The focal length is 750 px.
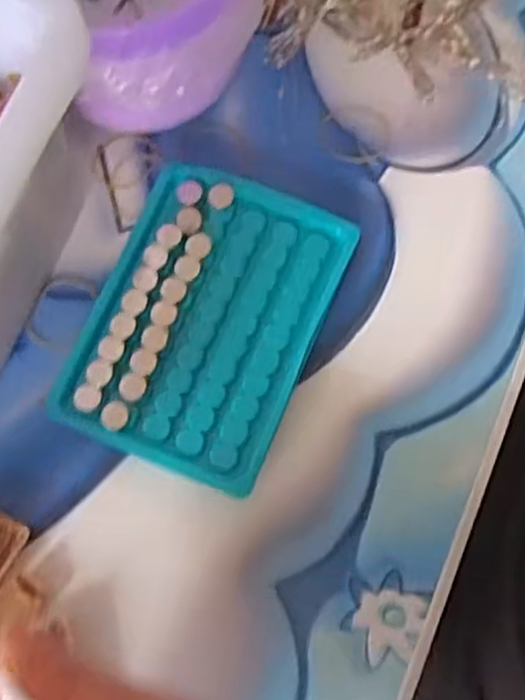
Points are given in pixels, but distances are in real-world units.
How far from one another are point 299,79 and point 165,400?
0.172m

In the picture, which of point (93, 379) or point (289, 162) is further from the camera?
point (289, 162)

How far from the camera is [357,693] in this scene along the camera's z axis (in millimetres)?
299

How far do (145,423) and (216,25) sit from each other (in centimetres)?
16.2

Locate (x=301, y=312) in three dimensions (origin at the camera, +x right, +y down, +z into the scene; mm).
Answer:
(18, -16, 333)

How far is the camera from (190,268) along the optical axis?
33.4 centimetres

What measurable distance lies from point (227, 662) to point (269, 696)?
0.070 ft

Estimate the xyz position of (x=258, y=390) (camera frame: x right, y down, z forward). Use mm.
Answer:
(-2, 19, 326)

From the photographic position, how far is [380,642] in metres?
0.303

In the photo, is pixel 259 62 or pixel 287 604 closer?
pixel 287 604

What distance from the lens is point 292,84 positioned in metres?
0.370

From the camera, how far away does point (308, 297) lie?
0.335m

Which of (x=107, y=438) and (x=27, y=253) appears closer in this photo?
(x=107, y=438)

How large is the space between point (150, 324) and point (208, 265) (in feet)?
0.126

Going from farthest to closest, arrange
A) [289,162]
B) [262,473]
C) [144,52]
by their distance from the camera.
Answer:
[289,162], [262,473], [144,52]

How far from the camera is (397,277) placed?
339 millimetres

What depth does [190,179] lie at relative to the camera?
347mm

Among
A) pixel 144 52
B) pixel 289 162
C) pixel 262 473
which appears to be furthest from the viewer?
pixel 289 162

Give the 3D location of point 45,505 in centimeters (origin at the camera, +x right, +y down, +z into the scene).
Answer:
(-9.5, 6.9, 32.7)

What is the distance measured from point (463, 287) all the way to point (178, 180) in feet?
0.454

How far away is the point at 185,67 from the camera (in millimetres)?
303

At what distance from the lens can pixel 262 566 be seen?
0.313 m
